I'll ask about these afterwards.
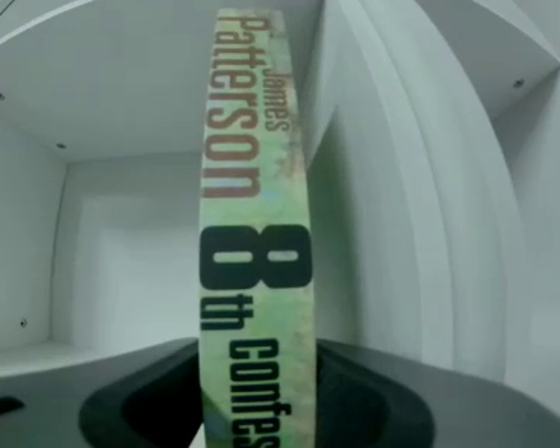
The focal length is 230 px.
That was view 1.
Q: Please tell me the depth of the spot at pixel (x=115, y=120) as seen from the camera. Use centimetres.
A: 22.9
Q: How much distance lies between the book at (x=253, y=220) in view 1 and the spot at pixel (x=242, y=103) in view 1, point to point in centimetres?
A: 5.3
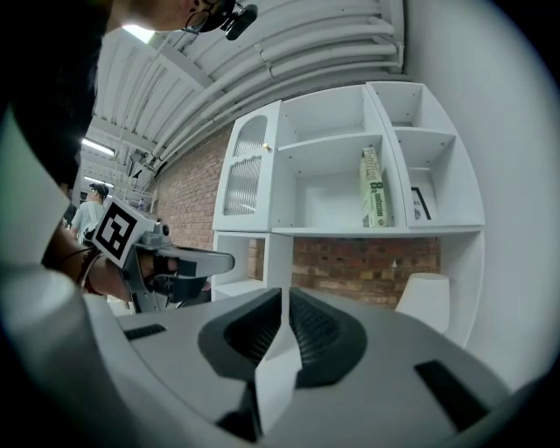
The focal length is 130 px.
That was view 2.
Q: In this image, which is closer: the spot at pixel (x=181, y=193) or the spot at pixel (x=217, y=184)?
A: spot at pixel (x=217, y=184)
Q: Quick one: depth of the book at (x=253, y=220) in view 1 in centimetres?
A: 8.6
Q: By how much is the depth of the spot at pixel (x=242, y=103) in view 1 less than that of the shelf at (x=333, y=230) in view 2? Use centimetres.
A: 27.0
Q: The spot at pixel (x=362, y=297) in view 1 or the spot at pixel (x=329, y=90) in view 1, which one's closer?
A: spot at pixel (x=362, y=297) in view 1
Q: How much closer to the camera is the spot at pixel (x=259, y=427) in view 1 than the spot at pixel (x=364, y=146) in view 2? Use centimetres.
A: 33.0
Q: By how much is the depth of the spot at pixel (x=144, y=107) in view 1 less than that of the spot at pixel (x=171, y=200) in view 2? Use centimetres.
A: 139.6
